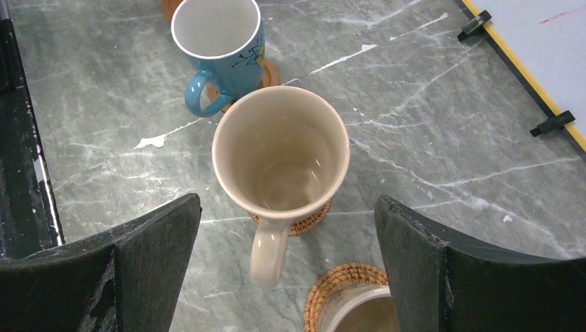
Approach-axis distance from fingertips to the tan coaster at (271,70), please. Answer in cm.
Answer: 25.0
Report the distance the woven coaster at (352,272) lies ahead of the fingertips along the gripper's heading. Answer in cm.
Answer: 3.3
left or right of the jaws: the tan coaster at (271,70)
Answer: left
How far must the arm move sideways so the gripper is aligned with the woven coaster at (352,272), in cm? Use signs: + is right.
Answer: 6.2
